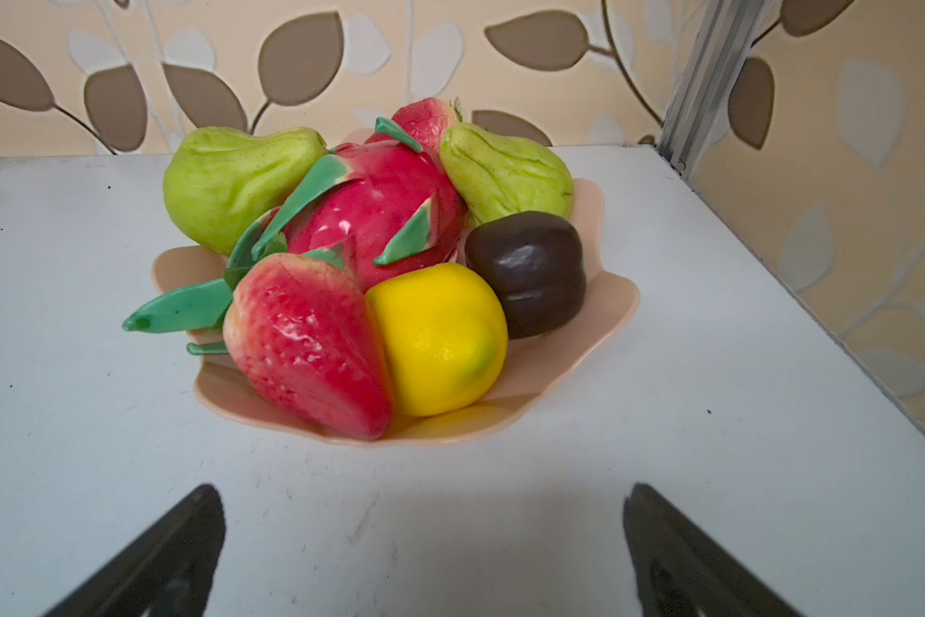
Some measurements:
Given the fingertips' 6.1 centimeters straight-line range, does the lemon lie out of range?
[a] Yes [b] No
[a]
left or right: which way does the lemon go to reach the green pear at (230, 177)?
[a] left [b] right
[a]
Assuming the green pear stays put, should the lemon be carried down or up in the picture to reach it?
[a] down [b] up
[b]
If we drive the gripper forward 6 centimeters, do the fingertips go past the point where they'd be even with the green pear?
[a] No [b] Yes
[a]
